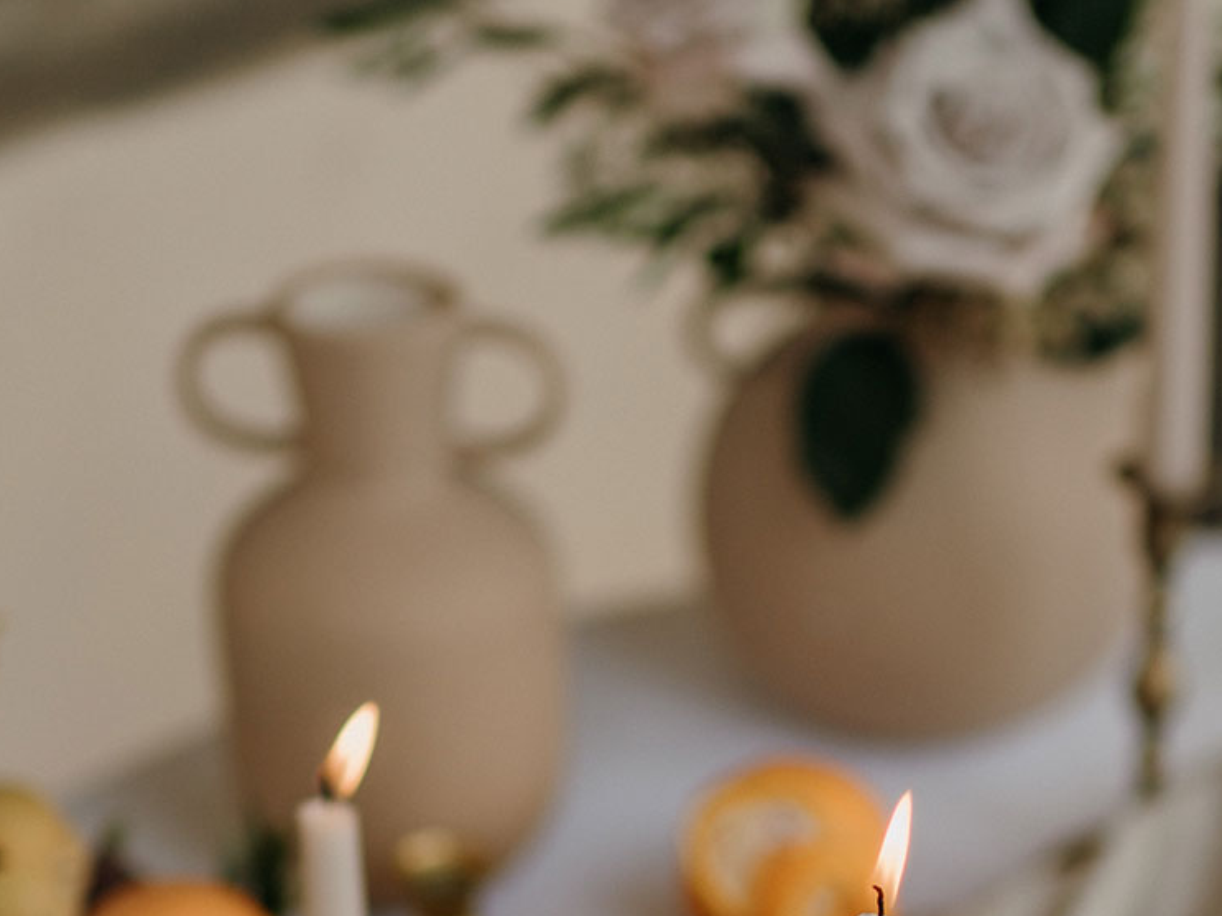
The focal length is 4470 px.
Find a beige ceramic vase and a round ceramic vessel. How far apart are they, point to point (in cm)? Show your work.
Beige ceramic vase: pixel (385, 564), depth ≈ 167.6 cm
Round ceramic vessel: pixel (933, 541), depth ≈ 177.4 cm
Gap in the image plane ≈ 21.0 cm
Depth gap = 177.4 - 167.6 = 9.8 cm
Total distance = √(gap in the image plane² + depth gap²) = √(21.0² + 9.8²) = 23.2 cm
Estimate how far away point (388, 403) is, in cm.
166.5
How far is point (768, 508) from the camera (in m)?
1.802
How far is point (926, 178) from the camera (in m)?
1.623
